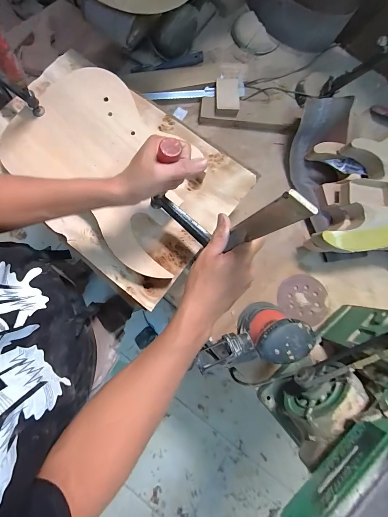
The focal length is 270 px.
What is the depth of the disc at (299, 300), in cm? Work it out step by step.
Endpoints: (308, 275), (308, 325)
Physical size: about 12.0 cm
Size in the image = 325 - 275 = 50 px
Depth = focal length * physical size / size in the image = 270 * 12.0 / 50 = 64.8 cm
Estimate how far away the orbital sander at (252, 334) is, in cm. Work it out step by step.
Endpoints: (199, 352), (318, 341)
Physical size: about 24.8 cm
Size in the image = sqrt((318 - 199)^2 + (352 - 341)^2) = 120 px
Depth = focal length * physical size / size in the image = 270 * 24.8 / 120 = 55.8 cm
